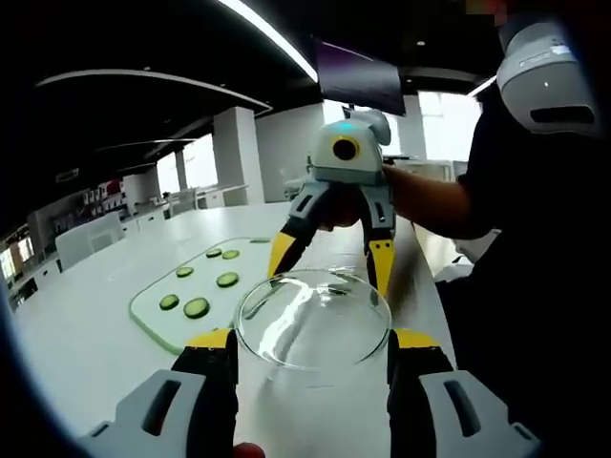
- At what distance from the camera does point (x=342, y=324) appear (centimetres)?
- 14.4 cm
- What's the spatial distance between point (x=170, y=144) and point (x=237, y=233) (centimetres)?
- 614.7 cm
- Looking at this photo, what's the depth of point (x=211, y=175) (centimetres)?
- 486.8 cm
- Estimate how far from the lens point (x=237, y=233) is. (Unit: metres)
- 0.496 m
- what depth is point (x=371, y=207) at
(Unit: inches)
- 7.7 in
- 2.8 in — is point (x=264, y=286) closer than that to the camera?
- No
